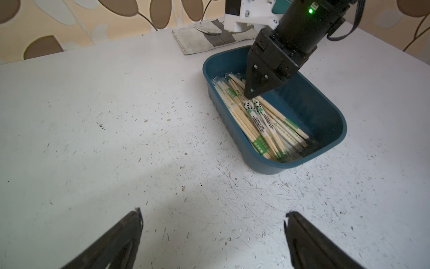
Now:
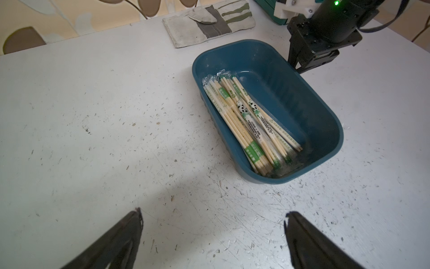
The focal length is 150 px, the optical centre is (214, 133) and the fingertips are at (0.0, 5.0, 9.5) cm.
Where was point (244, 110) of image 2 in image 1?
[249, 107]
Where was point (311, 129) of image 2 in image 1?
[314, 125]
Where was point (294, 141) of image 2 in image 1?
[299, 136]
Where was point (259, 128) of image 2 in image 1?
[262, 123]
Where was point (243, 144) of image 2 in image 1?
[250, 137]
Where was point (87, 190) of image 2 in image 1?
[100, 180]
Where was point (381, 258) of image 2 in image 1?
[392, 246]
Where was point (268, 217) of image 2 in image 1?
[278, 207]
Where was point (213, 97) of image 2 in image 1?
[221, 96]
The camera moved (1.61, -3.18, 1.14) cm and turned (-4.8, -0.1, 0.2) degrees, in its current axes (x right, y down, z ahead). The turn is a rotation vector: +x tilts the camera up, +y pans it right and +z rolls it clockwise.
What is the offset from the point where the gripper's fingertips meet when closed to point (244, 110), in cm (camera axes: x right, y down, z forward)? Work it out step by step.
In image 1: (249, 107)
Lens distortion: small
Without the rotation = (249, 107) rotated by (4.8, 0.1, -0.2) degrees = (250, 94)
Disparity in y = 94 − 110 = -16 px
Pixels from centre = 94 − 133 = -39 px
Depth = (focal length × move down − pixels from centre × move ahead) ÷ disparity = (150 × (-3.18) − (-39) × 1.14) ÷ (-16) = (-477 − (-44.46)) ÷ (-16) = -432.54 ÷ (-16) = 27.0 cm
Right of the camera ≈ 5.4 cm
Down from the camera ≈ -3.8 cm
Offset = (right, down, depth) − fingertips = (5.4, -3.8, 27.0) − (0.0, 5.0, 9.5) = (5.4, -8.8, 17.5) cm
Between the fingers? no
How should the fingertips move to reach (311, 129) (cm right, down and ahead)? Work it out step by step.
In image 1: (314, 125)
Lens distortion: small
Without the rotation = (314, 125) rotated by (4.8, 0.1, -0.2) degrees = (315, 112)
Disparity in y = 112 − 129 = -17 px
Pixels from centre = 112 − 133 = -21 px
Depth = (focal length × move down − pixels from centre × move ahead) ÷ disparity = (150 × (-3.18) − (-21) × 1.14) ÷ (-17) = (-477 − (-23.94)) ÷ (-17) = -453.06 ÷ (-17) = 26.7 cm
Right of the camera = (x − centre x) × depth ÷ focal length = (311 − 214) × 26.7 ÷ 150 = 17.3 cm
Down from the camera = (y − centre y) × depth ÷ focal length = (129 − 133) × 26.7 ÷ 150 = -0.7 cm
Offset = (right, down, depth) − fingertips = (17.3, -0.7, 26.7) − (0.0, 5.0, 9.5) = (17.3, -5.7, 17.2) cm
Between the fingers? no
